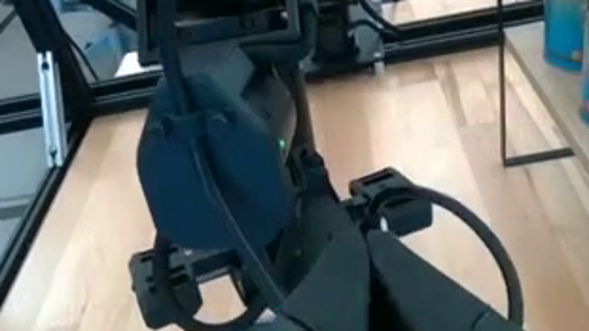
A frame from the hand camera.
For this photo, is the point at (444, 8) or the point at (552, 91) closer to the camera?
Answer: The point at (552, 91).
Estimate the camera's range to the point at (455, 241).
Answer: ~541 mm.
What is the distance between the point at (542, 286) and the point at (129, 118), measured point to point?
Answer: ~580 mm.
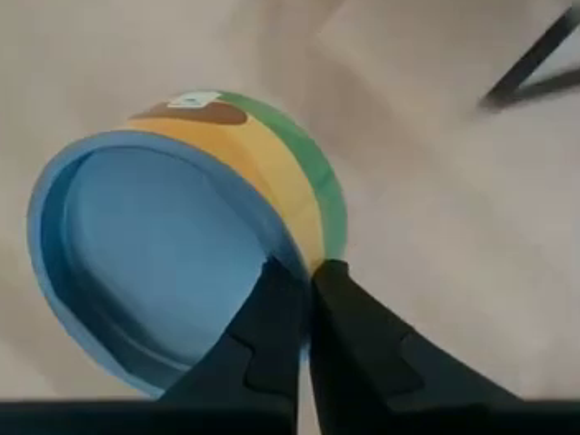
For this photo, is the point at (84, 308) or the point at (567, 391) closer to the camera?
Answer: The point at (84, 308).
Estimate the camera's range to the point at (282, 355).
Answer: ~67 mm.
What is the distance between the point at (35, 60) and the point at (302, 432), measured point to point?
Answer: ~292 mm.
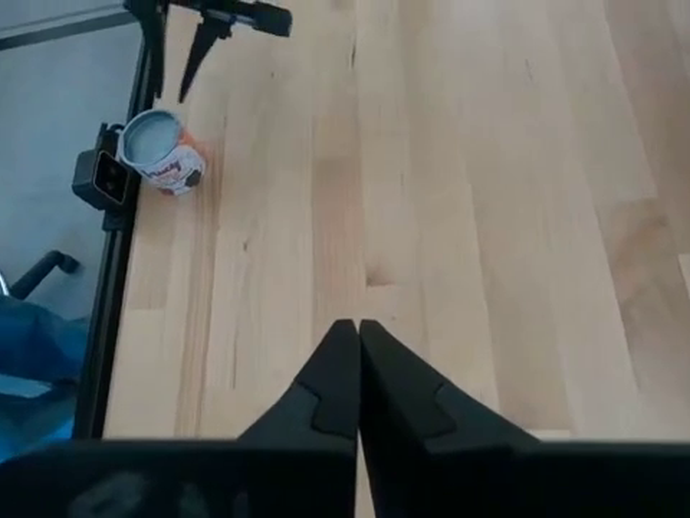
For this photo, is the point at (324, 491) or the point at (230, 363) closer to the camera?
Answer: The point at (324, 491).
Estimate the camera's range to the point at (217, 380).
Answer: ~395 mm.
What is the distance between the point at (266, 105) and the point at (128, 23), measured point to point?
Answer: ~1716 mm.
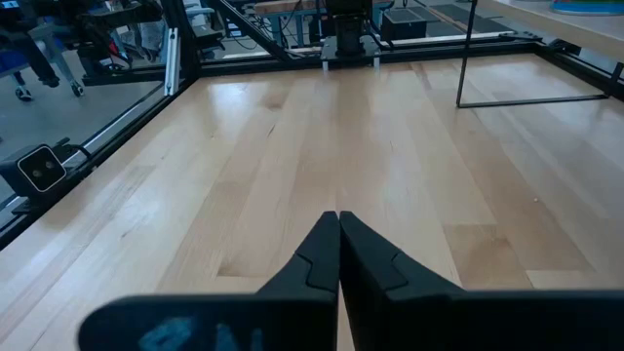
For this photo, is the point at (330, 243) or the point at (296, 137) closer to the camera?
Answer: The point at (330, 243).
Estimate the camera's range to the point at (250, 68).
Answer: ~712 mm.
What is the distance between the point at (266, 279) and the point at (296, 137), measured point to point?
Answer: ~231 mm.
